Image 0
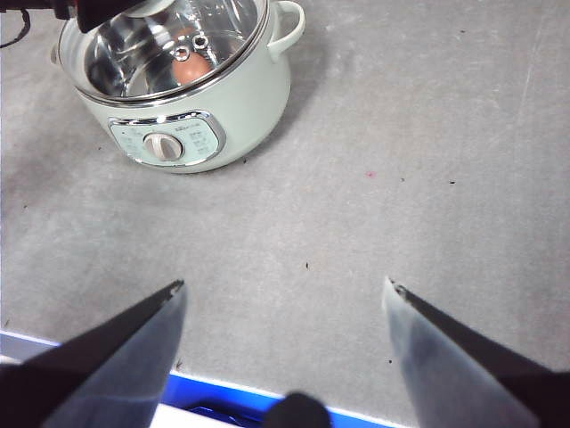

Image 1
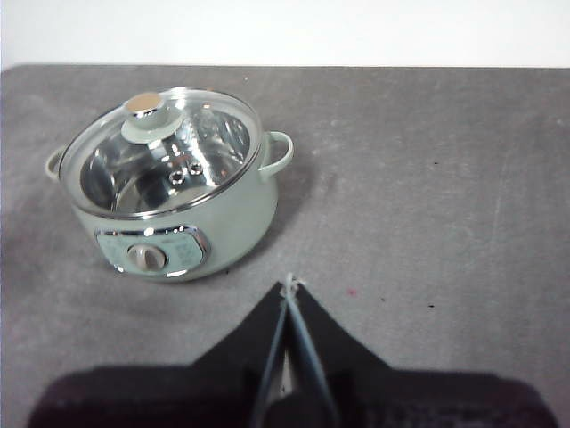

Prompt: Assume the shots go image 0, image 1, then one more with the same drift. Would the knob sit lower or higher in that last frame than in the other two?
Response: lower

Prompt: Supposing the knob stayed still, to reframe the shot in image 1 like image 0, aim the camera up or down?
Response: down

